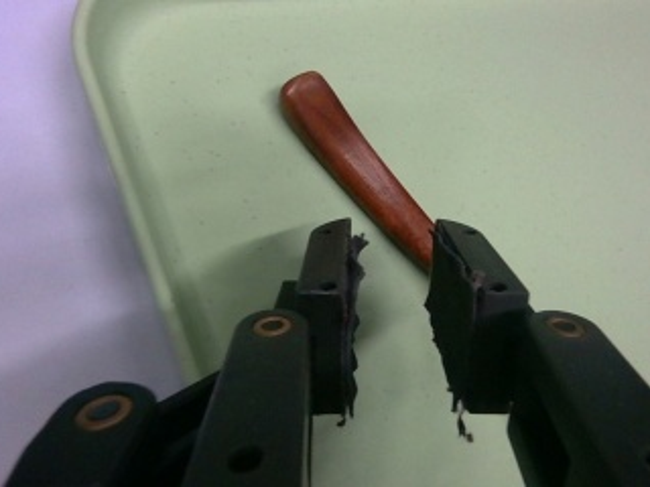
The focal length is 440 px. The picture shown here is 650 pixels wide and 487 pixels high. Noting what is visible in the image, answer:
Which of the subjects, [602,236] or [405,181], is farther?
[602,236]

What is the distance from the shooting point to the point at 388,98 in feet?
0.479

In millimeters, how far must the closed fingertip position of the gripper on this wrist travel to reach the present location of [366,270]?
12

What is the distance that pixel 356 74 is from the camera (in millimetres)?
145

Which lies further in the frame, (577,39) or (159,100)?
(577,39)

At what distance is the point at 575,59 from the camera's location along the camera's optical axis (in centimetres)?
18.8

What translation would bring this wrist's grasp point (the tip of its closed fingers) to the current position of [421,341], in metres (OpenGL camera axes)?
(0.010, -0.020, -0.009)

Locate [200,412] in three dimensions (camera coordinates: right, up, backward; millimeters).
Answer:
(-19, -25, -67)

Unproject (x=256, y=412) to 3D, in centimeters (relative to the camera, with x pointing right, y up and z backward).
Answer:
(-0.8, -2.1, -5.4)

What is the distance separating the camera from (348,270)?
0.085m

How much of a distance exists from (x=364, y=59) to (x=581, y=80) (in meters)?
0.105

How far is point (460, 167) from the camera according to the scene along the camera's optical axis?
14.6 centimetres

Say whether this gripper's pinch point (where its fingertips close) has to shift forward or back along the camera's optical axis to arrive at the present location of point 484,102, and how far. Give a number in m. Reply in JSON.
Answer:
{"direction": "forward", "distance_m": 0.048}

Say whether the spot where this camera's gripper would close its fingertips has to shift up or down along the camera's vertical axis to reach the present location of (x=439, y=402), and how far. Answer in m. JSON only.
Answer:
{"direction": "down", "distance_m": 0.036}

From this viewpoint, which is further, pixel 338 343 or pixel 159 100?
pixel 159 100

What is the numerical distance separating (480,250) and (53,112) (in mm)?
109

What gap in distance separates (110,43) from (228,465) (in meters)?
0.113

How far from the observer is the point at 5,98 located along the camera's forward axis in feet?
0.371

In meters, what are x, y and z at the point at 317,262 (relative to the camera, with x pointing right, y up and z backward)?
(-0.001, -0.004, -0.082)

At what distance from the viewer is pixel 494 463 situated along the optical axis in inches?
4.63

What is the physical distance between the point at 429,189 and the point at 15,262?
0.111 metres

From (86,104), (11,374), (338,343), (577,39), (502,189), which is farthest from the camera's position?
(577,39)

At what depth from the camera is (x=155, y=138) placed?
11.6cm

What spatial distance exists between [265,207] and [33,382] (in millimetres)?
64

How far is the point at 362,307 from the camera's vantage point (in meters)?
0.119

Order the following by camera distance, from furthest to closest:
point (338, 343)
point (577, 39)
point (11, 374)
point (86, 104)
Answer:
point (577, 39), point (86, 104), point (11, 374), point (338, 343)

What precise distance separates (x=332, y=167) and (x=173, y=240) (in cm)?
4.8
